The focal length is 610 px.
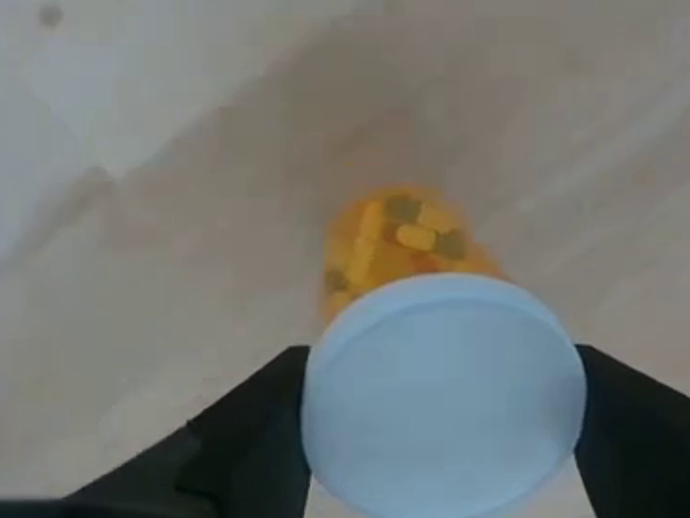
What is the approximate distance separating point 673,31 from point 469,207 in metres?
0.072

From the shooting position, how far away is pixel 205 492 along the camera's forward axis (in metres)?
0.061

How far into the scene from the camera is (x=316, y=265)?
0.171 metres

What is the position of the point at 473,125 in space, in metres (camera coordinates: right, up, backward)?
(0.035, 0.036, -0.162)

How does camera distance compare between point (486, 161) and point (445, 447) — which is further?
point (486, 161)

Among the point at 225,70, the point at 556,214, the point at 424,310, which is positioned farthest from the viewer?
the point at 556,214

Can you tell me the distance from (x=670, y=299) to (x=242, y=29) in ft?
0.492

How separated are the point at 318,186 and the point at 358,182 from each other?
11 millimetres

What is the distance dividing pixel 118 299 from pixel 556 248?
12.5 cm

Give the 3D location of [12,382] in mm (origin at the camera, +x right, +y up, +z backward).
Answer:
(-91, -34, -174)

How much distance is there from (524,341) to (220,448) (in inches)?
1.79

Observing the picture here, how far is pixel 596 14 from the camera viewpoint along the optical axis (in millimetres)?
155

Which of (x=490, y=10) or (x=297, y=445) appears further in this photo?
(x=490, y=10)

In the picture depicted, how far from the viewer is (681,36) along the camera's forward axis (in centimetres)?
15.9

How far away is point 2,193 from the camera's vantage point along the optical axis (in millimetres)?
156

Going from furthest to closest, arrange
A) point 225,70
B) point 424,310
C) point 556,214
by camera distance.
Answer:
point 556,214 → point 225,70 → point 424,310

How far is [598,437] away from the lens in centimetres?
8.9

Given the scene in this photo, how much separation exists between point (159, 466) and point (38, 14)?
0.119 meters

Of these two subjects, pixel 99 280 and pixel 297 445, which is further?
pixel 99 280

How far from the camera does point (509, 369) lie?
89 millimetres

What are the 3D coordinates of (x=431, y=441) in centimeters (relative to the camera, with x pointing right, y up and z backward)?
(1.3, -2.8, -9.2)

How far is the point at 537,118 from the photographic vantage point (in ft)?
0.534

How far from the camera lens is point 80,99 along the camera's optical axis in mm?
150
